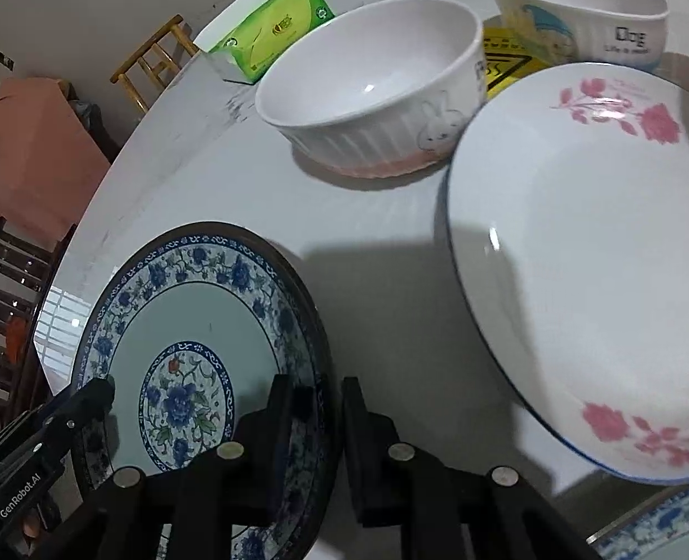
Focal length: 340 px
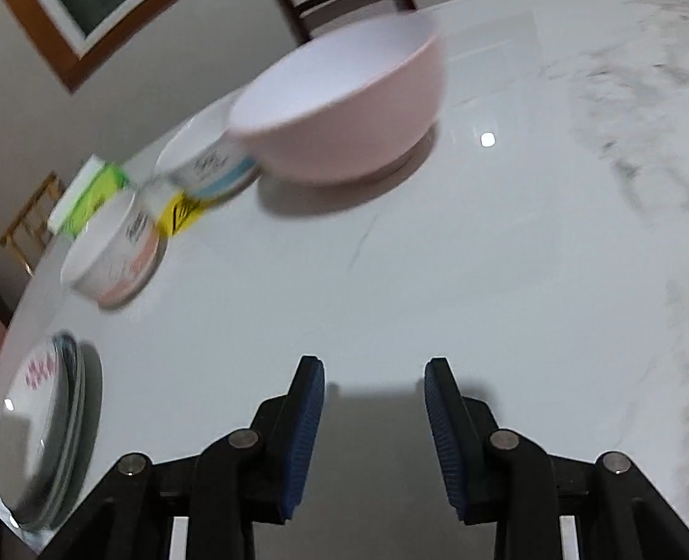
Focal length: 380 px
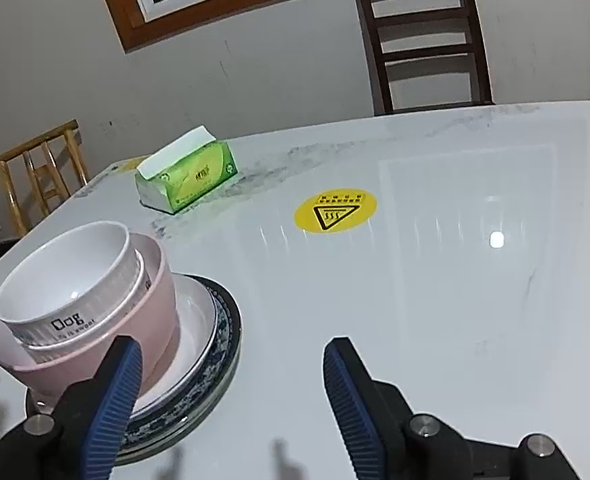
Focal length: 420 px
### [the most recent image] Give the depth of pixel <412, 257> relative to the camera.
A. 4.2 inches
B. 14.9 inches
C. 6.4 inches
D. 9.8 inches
B

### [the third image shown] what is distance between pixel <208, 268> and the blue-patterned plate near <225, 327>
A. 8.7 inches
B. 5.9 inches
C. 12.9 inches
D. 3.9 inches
B

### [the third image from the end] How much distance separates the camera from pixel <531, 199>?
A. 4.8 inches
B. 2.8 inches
A

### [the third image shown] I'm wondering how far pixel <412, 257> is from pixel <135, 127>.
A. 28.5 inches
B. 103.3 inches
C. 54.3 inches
C

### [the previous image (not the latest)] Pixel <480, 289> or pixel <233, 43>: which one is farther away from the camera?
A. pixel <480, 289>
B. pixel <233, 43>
B

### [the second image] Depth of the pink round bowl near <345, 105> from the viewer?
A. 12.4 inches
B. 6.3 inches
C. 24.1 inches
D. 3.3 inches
B

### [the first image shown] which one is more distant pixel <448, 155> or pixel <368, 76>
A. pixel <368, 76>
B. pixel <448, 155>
A

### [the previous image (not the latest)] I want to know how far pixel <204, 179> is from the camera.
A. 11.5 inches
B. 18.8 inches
A

